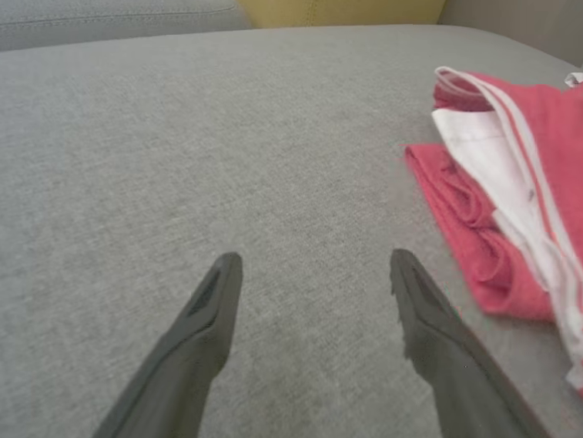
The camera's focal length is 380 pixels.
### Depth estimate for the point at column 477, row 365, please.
Around 68 mm.

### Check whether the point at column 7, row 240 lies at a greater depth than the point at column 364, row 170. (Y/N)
N.

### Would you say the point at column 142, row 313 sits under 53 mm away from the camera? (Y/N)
N.

